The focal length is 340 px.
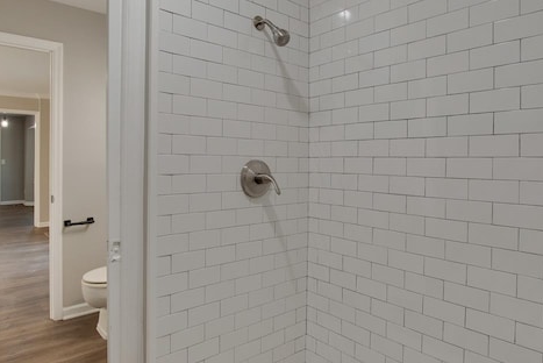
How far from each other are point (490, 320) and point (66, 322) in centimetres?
284

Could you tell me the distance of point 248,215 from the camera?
1.53 m

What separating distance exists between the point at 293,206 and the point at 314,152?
29 cm

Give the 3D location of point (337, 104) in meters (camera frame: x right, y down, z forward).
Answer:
(0.31, -0.37, 1.63)

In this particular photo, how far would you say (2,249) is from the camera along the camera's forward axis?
14.8ft

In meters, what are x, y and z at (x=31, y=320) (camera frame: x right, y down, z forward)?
(-1.93, 1.12, 2.64)

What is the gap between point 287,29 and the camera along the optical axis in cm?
162

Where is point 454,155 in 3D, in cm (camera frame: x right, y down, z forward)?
(64, -10, 128)

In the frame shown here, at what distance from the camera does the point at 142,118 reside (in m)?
1.23

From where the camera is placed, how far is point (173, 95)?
1257 mm

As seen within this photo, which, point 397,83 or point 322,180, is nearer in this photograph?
point 397,83

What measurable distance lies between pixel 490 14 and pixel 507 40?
0.35ft

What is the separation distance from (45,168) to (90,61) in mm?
4219

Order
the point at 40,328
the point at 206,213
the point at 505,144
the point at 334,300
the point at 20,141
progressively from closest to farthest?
the point at 505,144, the point at 206,213, the point at 334,300, the point at 40,328, the point at 20,141

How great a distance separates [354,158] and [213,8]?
2.90ft

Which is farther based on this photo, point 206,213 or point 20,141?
point 20,141

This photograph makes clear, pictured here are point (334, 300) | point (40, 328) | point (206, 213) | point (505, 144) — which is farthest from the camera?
point (40, 328)

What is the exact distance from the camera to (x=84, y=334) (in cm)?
251

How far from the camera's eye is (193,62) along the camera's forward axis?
51.3 inches

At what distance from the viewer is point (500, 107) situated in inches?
46.2

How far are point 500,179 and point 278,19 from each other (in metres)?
1.11

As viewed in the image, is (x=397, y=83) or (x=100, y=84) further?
(x=100, y=84)

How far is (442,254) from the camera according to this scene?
1335mm
